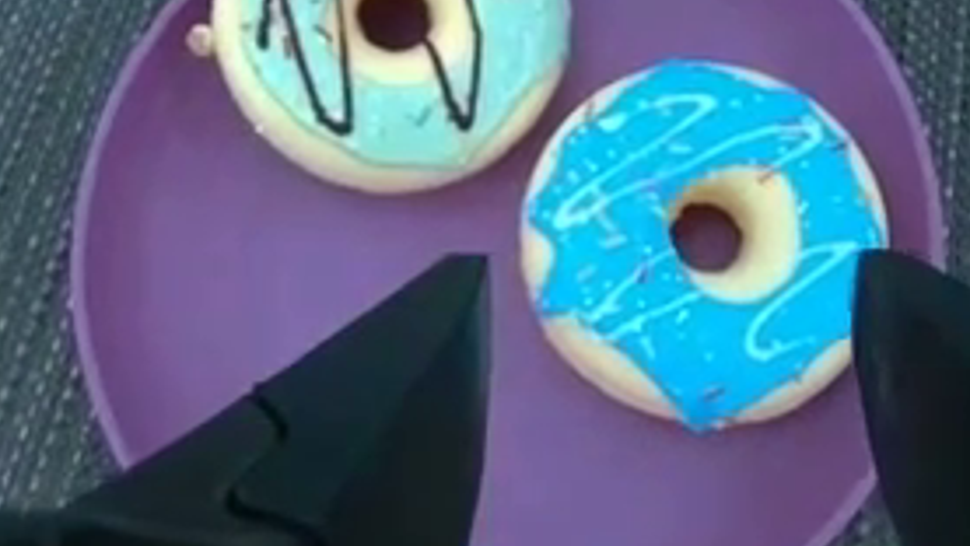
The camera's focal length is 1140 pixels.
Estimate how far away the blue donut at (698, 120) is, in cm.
26.0
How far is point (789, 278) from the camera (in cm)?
24.2
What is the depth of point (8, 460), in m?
0.26
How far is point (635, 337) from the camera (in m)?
0.24
